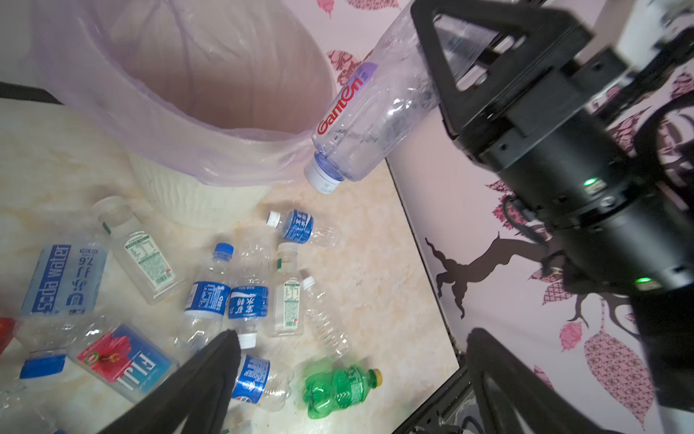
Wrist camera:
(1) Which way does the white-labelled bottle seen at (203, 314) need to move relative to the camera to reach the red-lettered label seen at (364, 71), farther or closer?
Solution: closer
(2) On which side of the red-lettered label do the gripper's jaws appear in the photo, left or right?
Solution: left
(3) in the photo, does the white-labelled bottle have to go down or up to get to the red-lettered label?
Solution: up
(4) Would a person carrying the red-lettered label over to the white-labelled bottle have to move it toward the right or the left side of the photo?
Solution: left
